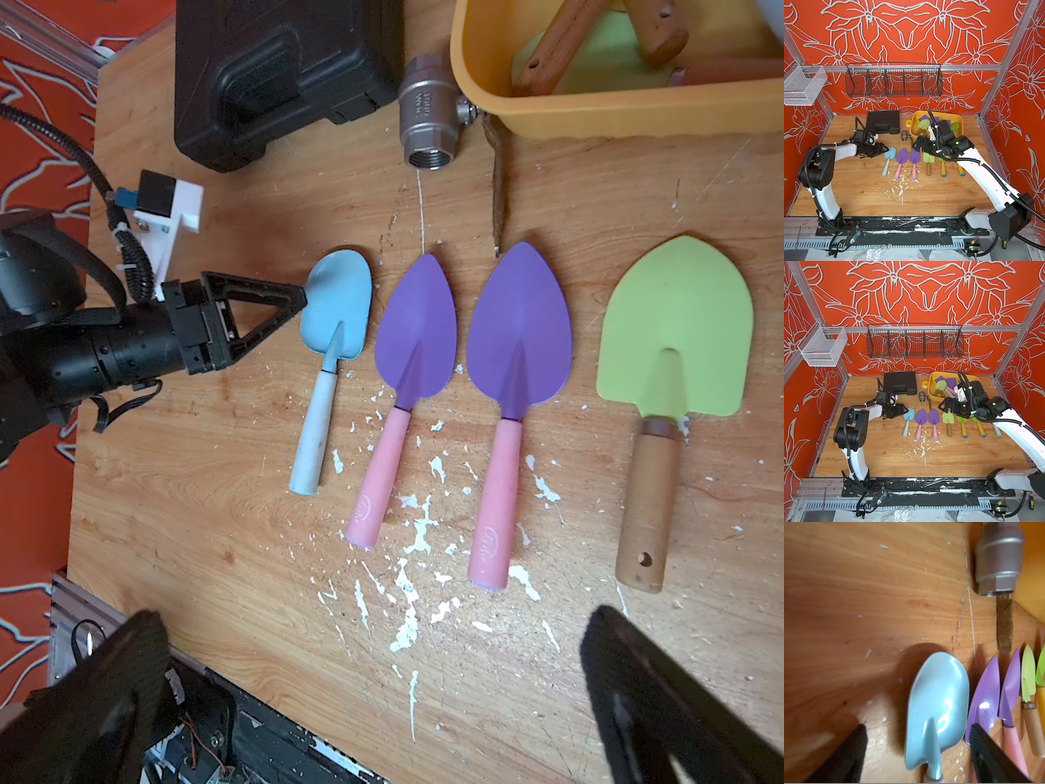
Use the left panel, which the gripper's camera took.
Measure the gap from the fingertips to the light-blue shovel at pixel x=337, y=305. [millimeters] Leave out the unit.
320
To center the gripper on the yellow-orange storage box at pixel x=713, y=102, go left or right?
right
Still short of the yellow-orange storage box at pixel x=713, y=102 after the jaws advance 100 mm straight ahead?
Yes.
